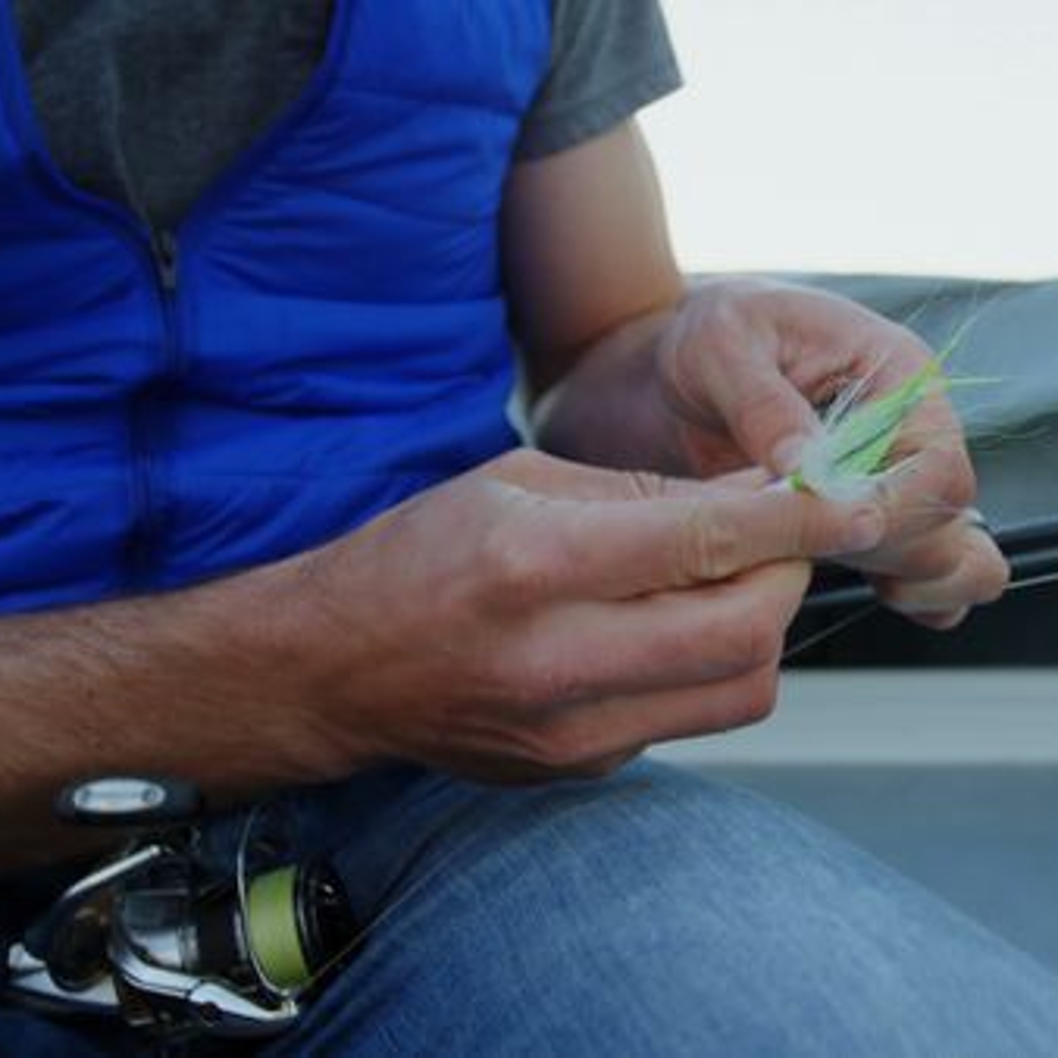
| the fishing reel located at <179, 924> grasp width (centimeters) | 7.7 |
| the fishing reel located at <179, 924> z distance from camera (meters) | 0.863 |
